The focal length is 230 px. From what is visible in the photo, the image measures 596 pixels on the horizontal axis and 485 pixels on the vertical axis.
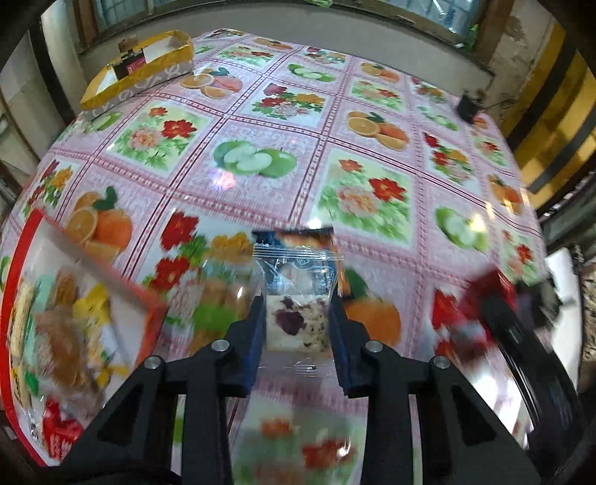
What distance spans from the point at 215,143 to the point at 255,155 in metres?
0.048

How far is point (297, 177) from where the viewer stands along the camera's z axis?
200 mm

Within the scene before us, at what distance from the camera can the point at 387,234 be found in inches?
7.27

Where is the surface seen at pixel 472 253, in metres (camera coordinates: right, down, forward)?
(0.184, 0.007, 0.186)

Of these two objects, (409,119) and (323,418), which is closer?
(323,418)

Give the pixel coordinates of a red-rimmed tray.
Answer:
[122, 289]

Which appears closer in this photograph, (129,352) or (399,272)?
(129,352)

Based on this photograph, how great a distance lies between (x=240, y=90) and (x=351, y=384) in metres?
0.329

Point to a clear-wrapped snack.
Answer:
[294,321]

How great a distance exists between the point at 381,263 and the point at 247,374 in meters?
0.137

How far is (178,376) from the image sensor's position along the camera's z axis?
0.064 metres

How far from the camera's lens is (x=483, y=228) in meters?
0.203

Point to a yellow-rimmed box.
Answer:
[141,71]

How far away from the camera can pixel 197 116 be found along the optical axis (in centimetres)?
21.8

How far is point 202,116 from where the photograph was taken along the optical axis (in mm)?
220

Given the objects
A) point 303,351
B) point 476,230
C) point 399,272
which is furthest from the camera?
point 476,230

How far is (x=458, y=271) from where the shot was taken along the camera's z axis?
6.94 inches

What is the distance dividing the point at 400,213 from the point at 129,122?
0.312 m

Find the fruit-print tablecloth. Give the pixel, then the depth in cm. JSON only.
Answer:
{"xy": [282, 123], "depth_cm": 23.1}

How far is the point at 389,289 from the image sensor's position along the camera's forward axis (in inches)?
6.50

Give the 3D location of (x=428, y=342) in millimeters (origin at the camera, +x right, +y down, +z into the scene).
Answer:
(106, 76, 149)
